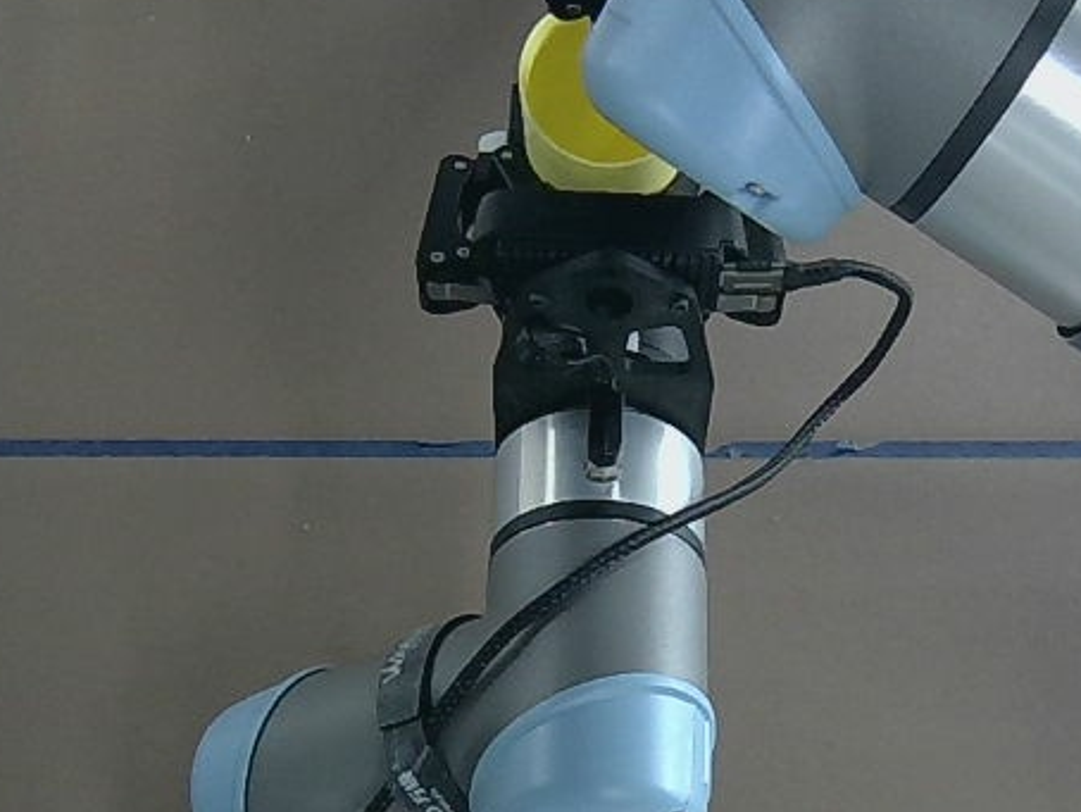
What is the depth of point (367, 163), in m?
0.966
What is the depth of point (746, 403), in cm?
90.6
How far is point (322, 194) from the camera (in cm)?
95.3
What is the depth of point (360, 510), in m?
0.888
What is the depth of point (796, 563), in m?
0.879
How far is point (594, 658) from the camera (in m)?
0.519
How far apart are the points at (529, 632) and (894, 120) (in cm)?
21.3
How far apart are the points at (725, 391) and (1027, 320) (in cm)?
17.5
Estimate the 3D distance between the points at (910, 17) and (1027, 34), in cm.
2.6
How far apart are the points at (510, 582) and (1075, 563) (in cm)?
42.8
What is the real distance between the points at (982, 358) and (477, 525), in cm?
29.3
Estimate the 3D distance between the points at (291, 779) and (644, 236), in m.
0.218
